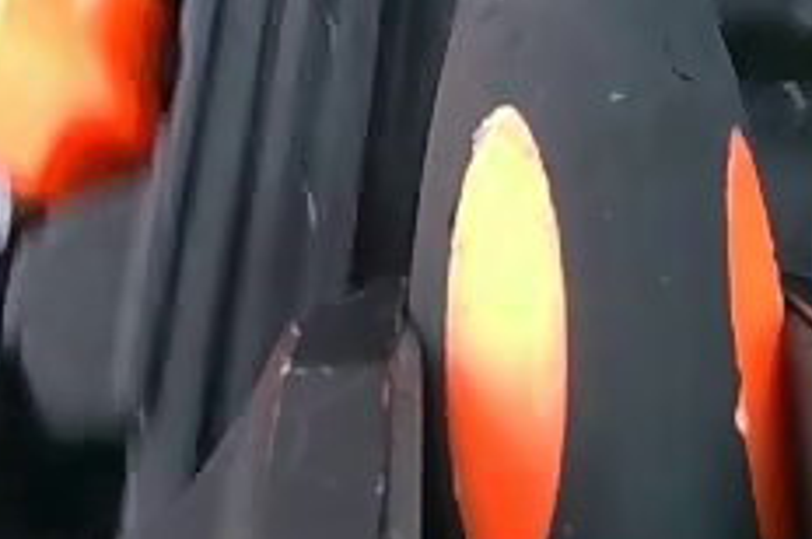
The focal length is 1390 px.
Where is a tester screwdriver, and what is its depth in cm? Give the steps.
Pixel: (596, 274)
Opposite edges: (429, 160), (747, 145)
Size in the image = √((747 - 429)² + (160 - 145)²) = 318 px
Physical size ≈ 2.0 cm
Depth = focal length × physical size / size in the image = 1390 × 2.0 / 318 = 8.7 cm
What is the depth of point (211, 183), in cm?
12.8
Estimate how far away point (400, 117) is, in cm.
13.1
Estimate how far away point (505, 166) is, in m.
0.09
